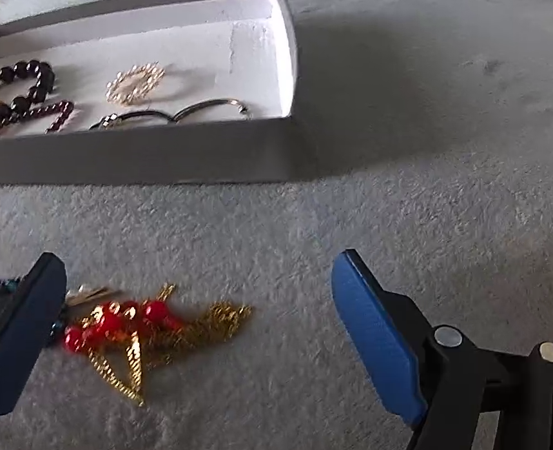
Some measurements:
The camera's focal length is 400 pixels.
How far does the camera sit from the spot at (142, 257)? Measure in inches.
About 6.3 inches

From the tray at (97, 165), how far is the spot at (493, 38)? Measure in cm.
About 32.7 centimeters

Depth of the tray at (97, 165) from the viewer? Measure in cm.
About 17.2 centimeters

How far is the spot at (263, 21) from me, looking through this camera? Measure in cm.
About 29.2 centimeters

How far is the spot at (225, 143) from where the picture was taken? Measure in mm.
About 163 millimeters

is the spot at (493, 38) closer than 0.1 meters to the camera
No

